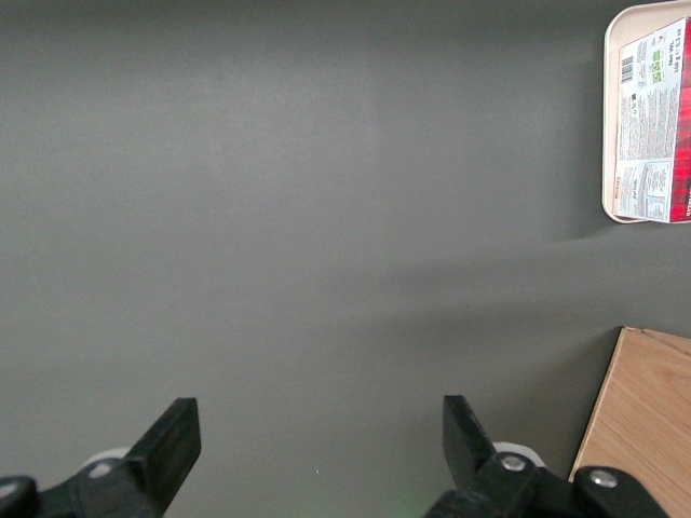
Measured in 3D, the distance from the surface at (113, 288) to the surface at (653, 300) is 30 inches.
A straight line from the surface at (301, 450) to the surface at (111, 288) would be 15 inches long.
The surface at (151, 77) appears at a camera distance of 21 inches.
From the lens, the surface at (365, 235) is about 22 inches away.
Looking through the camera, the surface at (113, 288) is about 23 inches away.
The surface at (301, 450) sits 26 inches from the camera.
